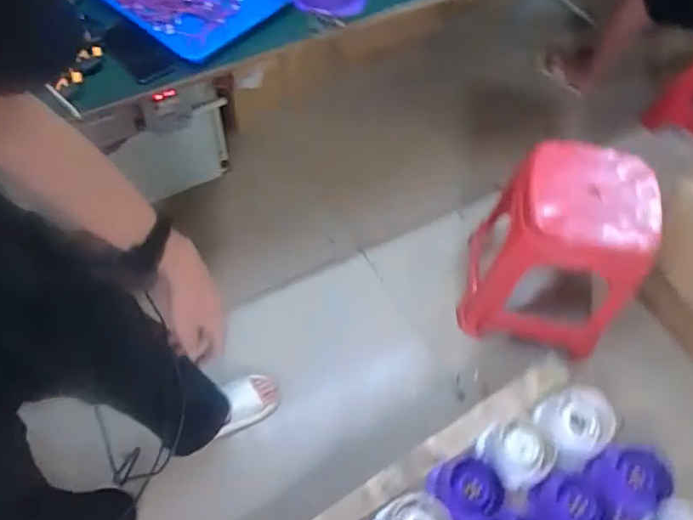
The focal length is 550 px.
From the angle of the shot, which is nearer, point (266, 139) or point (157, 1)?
point (157, 1)

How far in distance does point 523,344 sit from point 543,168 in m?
0.453

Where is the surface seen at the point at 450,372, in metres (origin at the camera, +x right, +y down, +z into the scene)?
(0.263, 0.286, 1.427)

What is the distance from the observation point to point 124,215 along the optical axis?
0.502 m

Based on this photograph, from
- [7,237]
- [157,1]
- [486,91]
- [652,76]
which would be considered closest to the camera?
[7,237]

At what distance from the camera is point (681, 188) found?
4.070 ft

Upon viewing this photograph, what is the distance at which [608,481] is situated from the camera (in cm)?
111.8

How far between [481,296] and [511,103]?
3.270 ft

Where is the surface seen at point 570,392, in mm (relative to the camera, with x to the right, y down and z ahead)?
(473, 280, 1196)

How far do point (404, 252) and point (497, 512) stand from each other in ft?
2.378

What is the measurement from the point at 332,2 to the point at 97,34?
0.410m

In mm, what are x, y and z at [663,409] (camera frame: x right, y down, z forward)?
(756, 355, 1365)

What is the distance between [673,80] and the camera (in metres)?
1.717

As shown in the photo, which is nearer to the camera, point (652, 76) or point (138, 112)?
point (138, 112)

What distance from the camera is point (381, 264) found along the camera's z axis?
1.584 m

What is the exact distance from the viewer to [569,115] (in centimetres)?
193.1

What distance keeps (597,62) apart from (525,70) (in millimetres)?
244

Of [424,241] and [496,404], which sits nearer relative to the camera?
[496,404]

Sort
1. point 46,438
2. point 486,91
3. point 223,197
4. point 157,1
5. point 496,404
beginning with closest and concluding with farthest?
point 157,1
point 46,438
point 496,404
point 223,197
point 486,91

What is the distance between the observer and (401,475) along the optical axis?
1161 mm

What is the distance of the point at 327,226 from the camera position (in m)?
1.616

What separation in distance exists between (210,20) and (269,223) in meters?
0.713

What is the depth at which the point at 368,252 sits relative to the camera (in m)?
1.605
